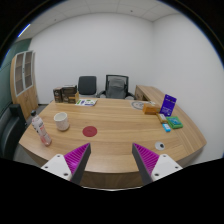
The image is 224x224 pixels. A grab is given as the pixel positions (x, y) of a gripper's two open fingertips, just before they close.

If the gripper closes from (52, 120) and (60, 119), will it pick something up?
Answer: Yes

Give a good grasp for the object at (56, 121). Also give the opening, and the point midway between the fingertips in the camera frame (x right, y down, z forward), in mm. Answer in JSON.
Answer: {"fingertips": [[55, 125], [68, 121]], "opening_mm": 90, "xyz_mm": [-296, 70, 453]}

